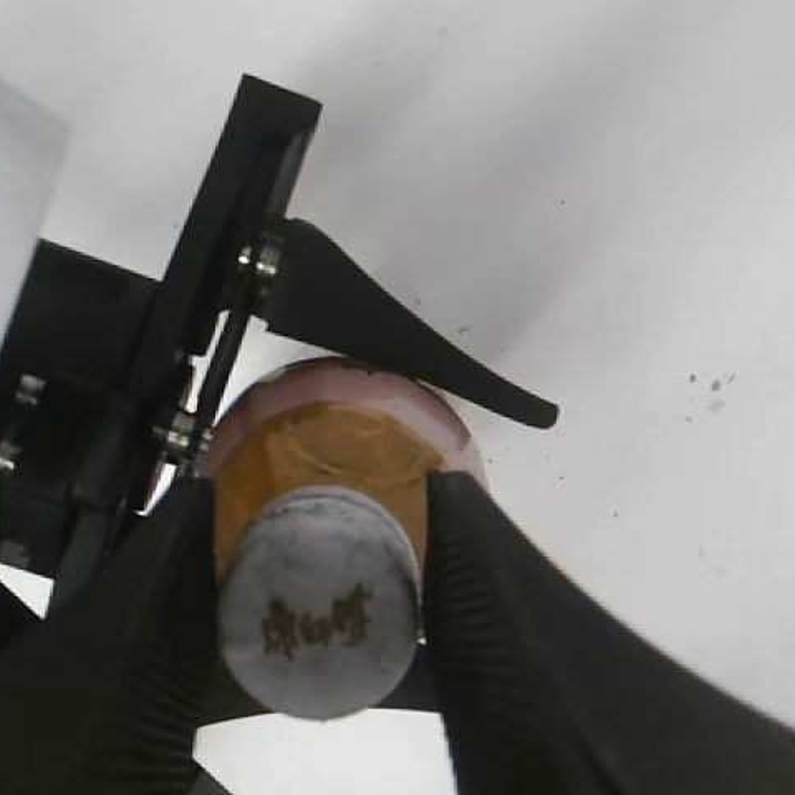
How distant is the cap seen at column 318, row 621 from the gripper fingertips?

1.5 cm

